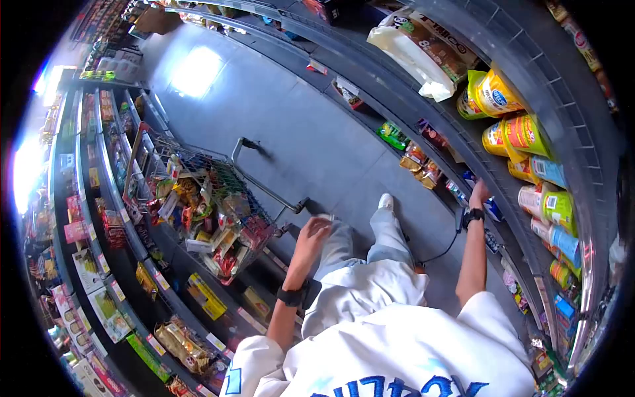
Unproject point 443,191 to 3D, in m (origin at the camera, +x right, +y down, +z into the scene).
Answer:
(0.659, -0.059, 0.990)

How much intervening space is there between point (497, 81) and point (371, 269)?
17.92 inches

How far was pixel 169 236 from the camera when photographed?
0.867 meters

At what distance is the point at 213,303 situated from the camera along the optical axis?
33.91 inches

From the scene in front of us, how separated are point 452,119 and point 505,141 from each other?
0.433 ft

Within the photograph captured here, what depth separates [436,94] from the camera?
0.322m

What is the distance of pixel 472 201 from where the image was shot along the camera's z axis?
45.4 centimetres

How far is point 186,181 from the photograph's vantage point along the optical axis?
702 millimetres

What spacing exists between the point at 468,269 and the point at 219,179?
0.965m

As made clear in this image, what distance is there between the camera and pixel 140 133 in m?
1.186

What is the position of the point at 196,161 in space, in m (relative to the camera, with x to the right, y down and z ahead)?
(-0.585, -0.185, 0.778)

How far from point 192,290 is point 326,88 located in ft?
4.595

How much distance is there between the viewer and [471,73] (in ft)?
0.820

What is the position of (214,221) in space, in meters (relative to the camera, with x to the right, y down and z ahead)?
(-0.466, 0.082, 0.759)

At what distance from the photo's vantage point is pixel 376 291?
1.273 ft

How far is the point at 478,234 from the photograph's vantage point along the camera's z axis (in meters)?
0.383

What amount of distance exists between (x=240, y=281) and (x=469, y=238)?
1075 millimetres

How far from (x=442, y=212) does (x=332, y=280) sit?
0.876 metres
